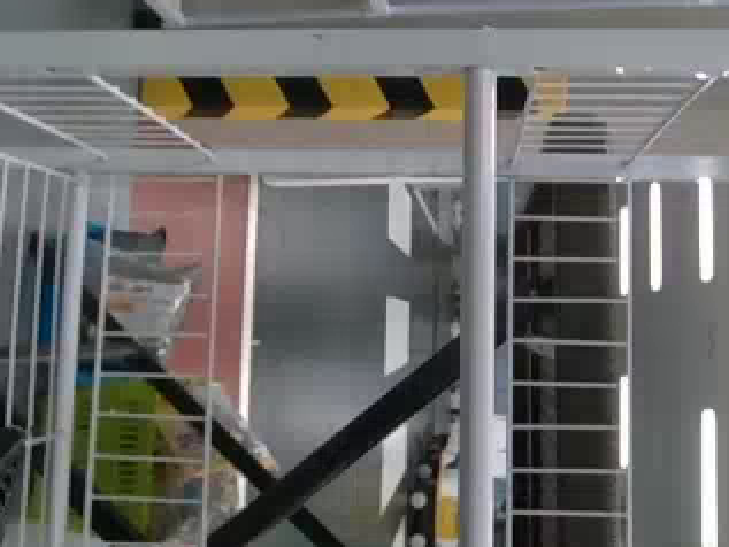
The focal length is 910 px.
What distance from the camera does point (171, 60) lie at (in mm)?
351

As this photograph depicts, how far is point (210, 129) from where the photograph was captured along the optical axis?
1.88 metres

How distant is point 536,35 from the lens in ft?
1.11

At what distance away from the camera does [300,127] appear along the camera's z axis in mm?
1828

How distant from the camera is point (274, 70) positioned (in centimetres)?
35.0

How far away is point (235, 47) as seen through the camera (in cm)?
34.9

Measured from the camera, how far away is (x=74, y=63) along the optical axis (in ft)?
1.17

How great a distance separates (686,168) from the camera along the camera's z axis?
0.57 meters

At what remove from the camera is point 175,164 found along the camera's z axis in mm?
610
